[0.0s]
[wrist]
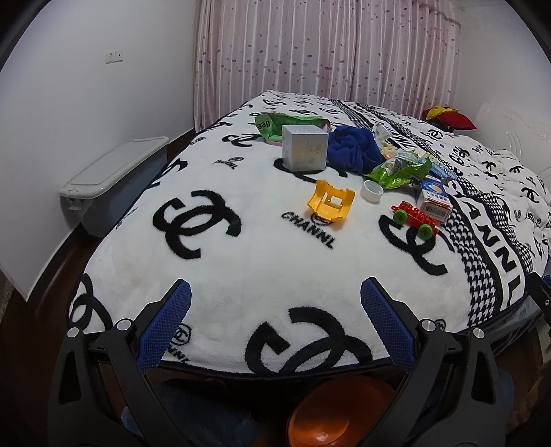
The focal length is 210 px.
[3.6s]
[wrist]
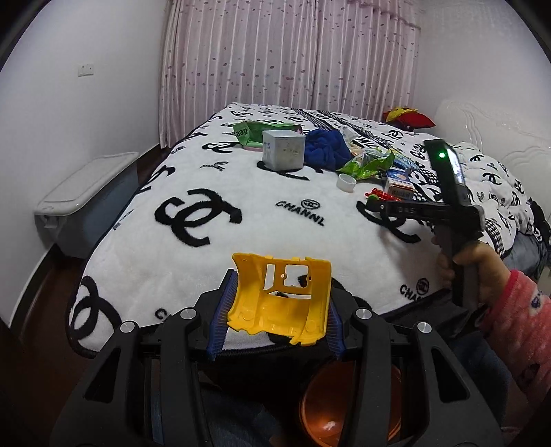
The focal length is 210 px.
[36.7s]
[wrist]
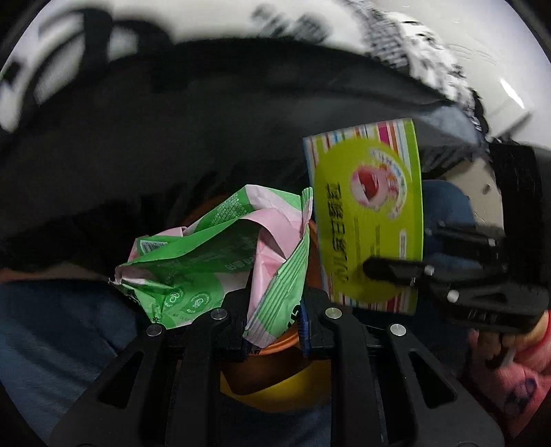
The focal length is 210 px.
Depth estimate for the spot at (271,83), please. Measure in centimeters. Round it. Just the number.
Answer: 11
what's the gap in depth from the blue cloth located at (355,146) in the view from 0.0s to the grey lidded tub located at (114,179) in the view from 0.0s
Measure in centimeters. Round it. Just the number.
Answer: 40
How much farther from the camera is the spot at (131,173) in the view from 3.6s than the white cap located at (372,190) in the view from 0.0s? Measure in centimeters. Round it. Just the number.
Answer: 71
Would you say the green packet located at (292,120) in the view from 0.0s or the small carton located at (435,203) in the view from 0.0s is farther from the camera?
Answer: green packet
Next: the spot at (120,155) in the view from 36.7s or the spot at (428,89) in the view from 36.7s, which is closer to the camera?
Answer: spot at (120,155) in the view from 36.7s
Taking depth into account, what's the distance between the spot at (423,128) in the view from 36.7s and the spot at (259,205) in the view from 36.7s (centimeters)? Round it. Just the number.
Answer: 36
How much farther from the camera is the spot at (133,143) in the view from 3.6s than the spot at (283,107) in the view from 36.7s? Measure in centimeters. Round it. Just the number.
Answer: 139
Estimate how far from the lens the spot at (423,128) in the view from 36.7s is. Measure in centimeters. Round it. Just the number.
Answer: 28
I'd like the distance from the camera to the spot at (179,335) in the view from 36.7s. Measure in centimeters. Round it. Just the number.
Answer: 7
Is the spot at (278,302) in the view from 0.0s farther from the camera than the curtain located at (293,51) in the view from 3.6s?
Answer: no
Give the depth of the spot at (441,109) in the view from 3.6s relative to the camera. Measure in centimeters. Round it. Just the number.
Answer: 154
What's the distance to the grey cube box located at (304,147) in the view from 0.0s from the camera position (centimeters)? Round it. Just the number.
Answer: 30
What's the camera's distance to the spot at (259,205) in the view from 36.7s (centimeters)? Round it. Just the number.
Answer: 11
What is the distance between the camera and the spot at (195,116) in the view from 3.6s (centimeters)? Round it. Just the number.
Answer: 208
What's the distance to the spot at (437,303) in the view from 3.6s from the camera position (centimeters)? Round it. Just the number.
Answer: 23
